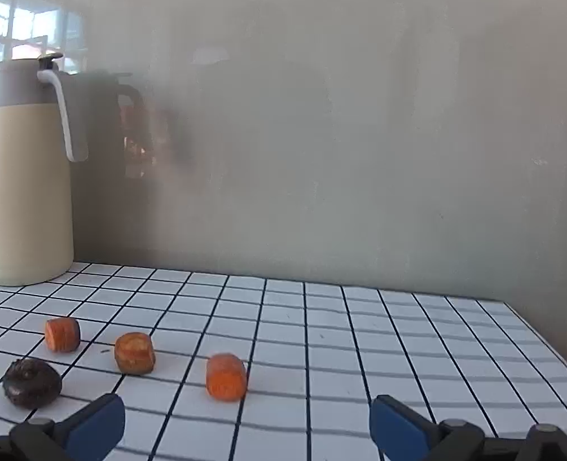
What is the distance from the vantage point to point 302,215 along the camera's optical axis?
54.5cm

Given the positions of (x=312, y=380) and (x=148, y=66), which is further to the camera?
(x=148, y=66)

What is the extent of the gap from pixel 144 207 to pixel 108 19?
0.907 feet

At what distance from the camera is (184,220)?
0.551m

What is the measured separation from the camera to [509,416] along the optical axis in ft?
0.925

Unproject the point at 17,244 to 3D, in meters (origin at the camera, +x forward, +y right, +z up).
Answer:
(0.418, -0.304, -0.005)

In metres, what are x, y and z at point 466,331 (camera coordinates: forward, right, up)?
(0.435, 0.209, -0.106)

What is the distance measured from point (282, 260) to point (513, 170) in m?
0.349

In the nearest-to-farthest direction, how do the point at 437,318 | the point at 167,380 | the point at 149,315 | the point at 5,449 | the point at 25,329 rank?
the point at 5,449 → the point at 167,380 → the point at 25,329 → the point at 149,315 → the point at 437,318

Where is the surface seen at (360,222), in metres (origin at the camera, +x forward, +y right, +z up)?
(0.545, 0.100, 0.012)

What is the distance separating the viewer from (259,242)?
0.554m

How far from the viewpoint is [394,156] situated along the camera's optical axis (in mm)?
527

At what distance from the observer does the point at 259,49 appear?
0.504 m

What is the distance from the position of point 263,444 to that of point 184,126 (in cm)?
41.1

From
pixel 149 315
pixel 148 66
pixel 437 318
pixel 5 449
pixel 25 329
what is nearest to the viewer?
pixel 5 449

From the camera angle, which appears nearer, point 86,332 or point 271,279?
point 86,332

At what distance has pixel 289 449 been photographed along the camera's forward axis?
0.237 m

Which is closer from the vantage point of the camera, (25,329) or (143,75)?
(25,329)

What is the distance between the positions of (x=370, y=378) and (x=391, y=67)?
1.252 ft

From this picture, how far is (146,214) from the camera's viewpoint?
1.806ft

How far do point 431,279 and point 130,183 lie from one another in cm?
43.0

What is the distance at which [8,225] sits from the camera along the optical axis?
0.409m

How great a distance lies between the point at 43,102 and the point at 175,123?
0.174 m
